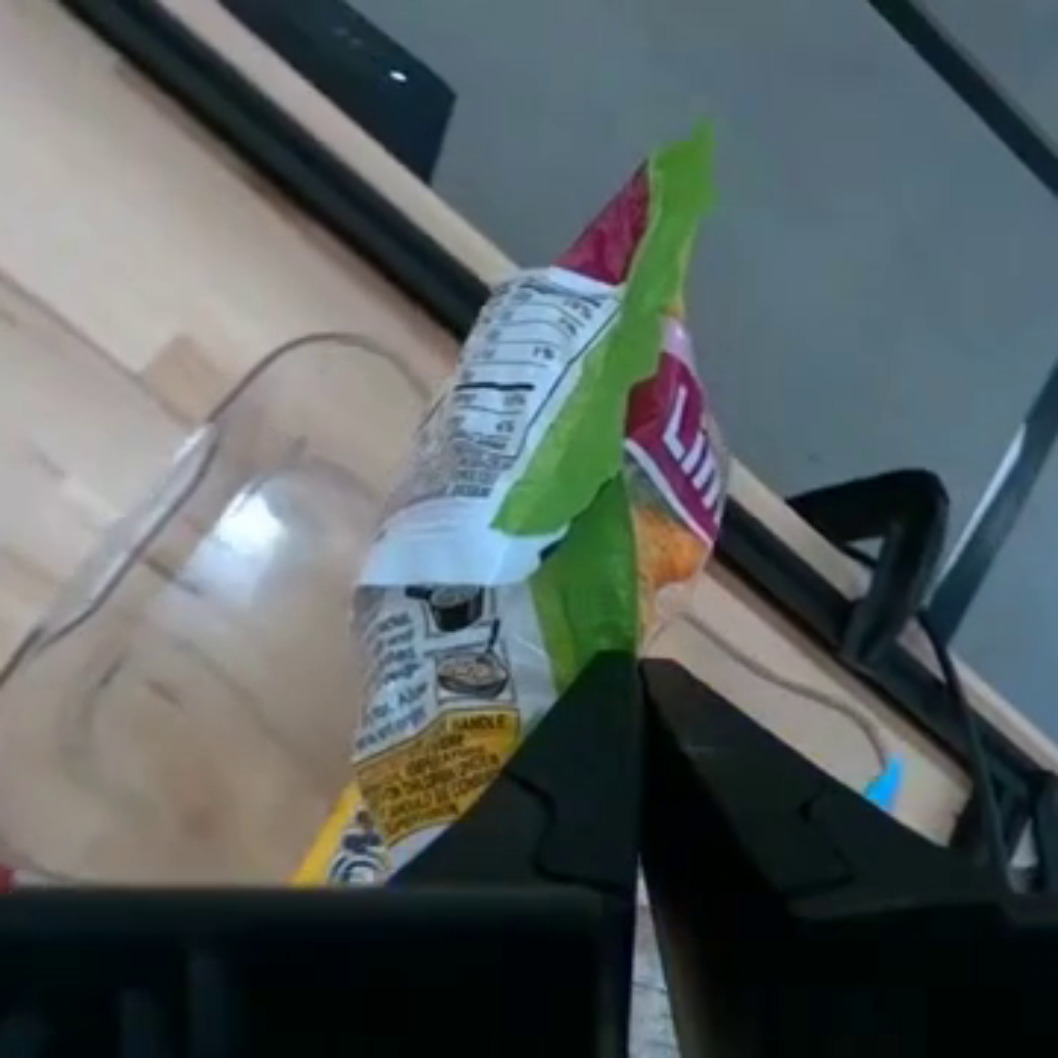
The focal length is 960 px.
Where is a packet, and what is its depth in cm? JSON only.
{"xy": [539, 553], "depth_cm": 11.4}
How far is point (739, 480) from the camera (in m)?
0.438
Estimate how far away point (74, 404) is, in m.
0.350
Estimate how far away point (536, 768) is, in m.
0.074
